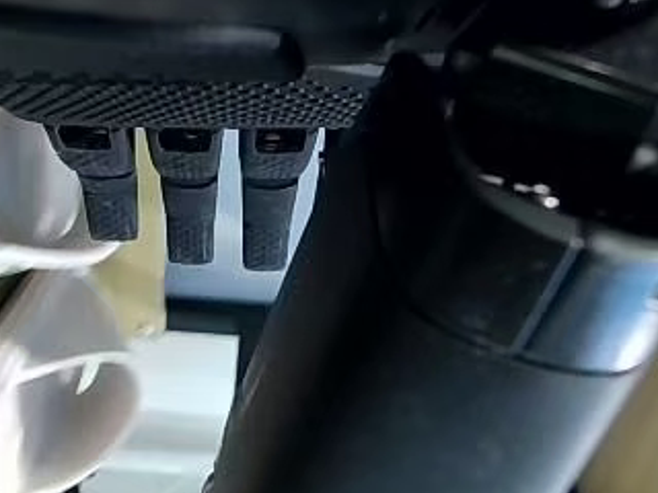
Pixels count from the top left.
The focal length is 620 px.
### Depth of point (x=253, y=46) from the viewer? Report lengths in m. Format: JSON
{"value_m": 0.059}

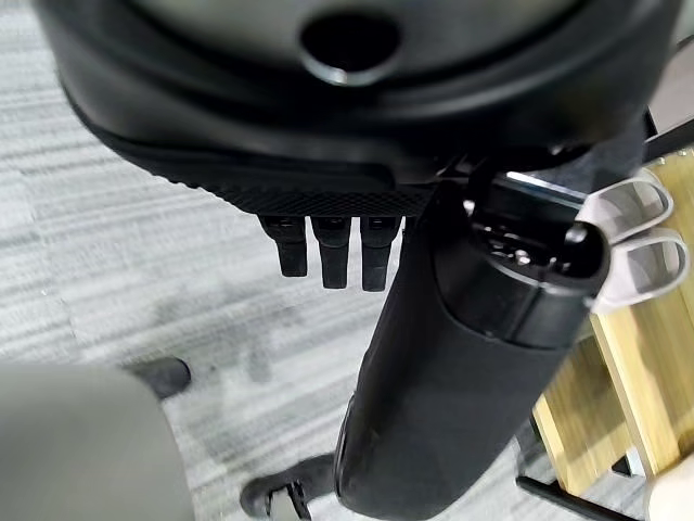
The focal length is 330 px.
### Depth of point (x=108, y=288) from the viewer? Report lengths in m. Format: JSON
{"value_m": 0.496}

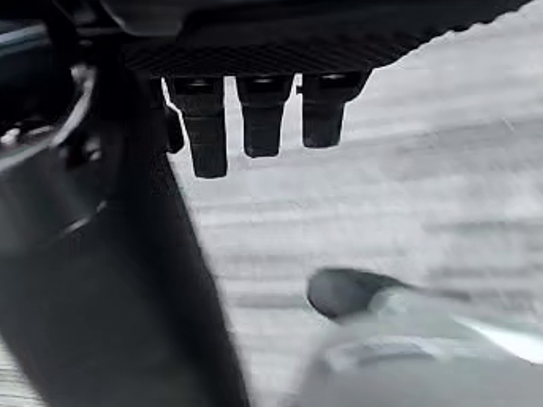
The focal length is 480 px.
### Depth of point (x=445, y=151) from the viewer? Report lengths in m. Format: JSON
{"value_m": 0.616}

